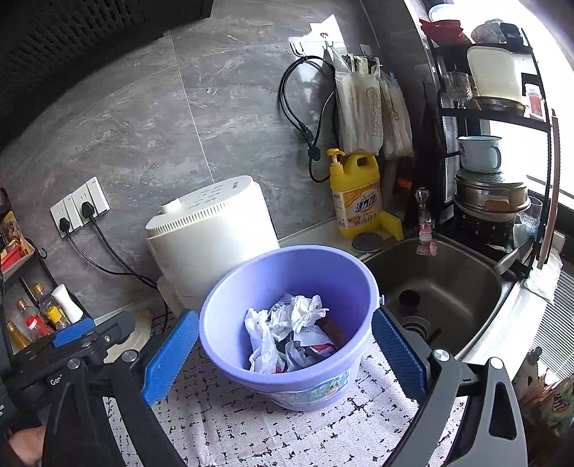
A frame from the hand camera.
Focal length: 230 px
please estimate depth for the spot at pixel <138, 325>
43.9 cm, roughly.
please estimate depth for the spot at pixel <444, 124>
40.7 cm, roughly.
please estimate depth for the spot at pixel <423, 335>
44.8 cm, roughly.
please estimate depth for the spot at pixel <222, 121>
44.8 cm, roughly.
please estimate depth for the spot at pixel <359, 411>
21.9 cm, roughly.
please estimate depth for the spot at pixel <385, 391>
23.0 cm, roughly.
